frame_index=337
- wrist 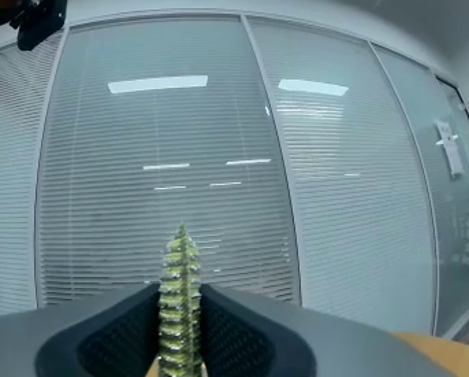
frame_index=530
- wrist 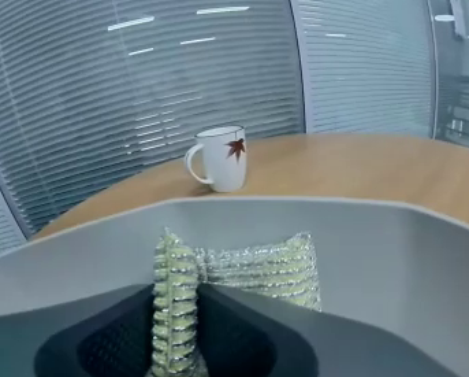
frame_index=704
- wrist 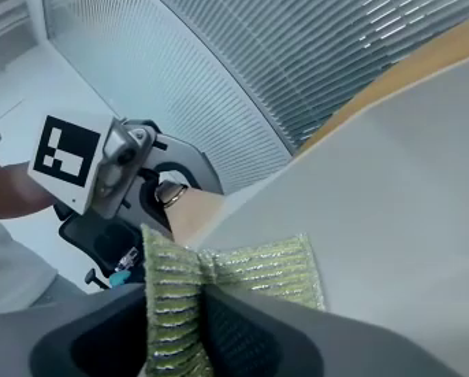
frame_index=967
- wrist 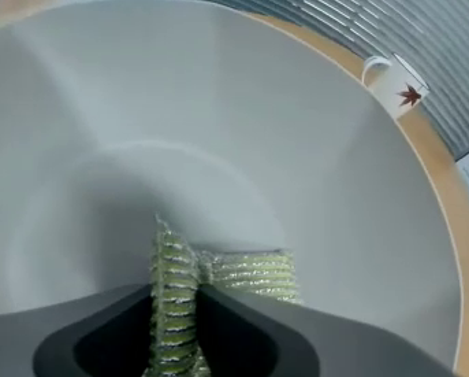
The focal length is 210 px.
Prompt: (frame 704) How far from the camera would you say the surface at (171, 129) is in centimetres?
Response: Its depth is about 122.7 cm.

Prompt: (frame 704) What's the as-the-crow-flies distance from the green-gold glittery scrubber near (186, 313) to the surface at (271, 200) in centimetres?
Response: Roughly 8.0 cm in a straight line.

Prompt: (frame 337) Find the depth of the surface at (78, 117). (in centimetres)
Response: 72.3 cm or so.

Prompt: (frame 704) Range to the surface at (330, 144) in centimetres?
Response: 12.1 cm.

